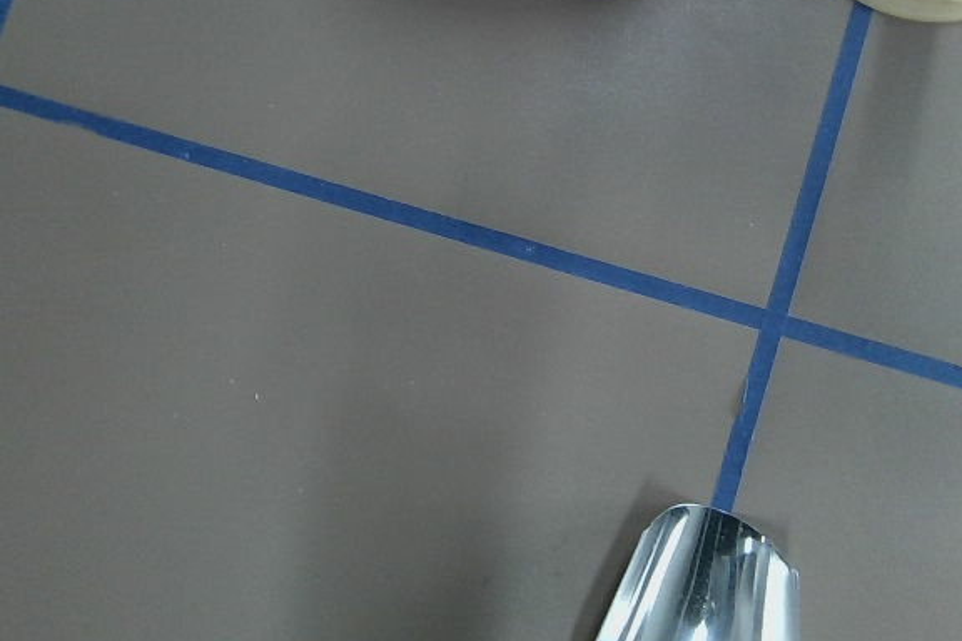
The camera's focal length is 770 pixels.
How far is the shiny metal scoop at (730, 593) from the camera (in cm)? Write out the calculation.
Physical span: about 7.8 cm
Edges: (617, 593), (795, 593)
Apparent span = 795 - 617 = 178 px
Distance from the camera = focal length * physical span / apparent span = 770 * 7.8 / 178 = 33.7 cm
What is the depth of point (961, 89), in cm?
36.4
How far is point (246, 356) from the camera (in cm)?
35.8
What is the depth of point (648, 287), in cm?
35.8
